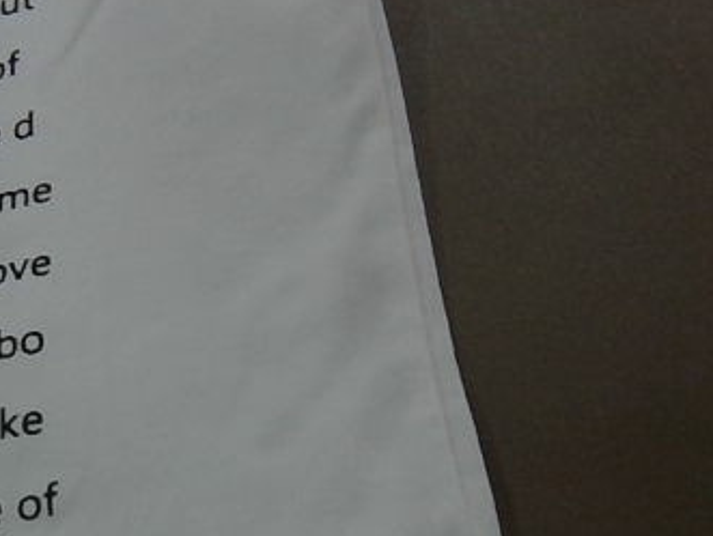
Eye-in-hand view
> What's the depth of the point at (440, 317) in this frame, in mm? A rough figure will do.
250 millimeters
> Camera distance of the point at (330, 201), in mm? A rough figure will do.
266 millimeters
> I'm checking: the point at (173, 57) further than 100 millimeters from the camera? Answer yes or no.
yes
